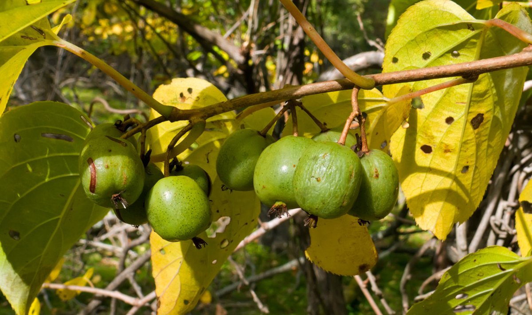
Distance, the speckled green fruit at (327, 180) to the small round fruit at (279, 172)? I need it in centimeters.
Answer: 1.8 cm
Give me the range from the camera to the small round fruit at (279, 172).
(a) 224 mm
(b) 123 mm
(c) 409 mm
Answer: (a) 224 mm
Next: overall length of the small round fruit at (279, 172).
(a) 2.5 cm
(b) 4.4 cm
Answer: (a) 2.5 cm
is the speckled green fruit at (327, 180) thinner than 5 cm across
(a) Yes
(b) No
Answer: (a) Yes
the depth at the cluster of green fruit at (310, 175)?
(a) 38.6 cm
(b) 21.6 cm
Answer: (b) 21.6 cm
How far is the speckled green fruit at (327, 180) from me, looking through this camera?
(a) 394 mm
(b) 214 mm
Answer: (b) 214 mm
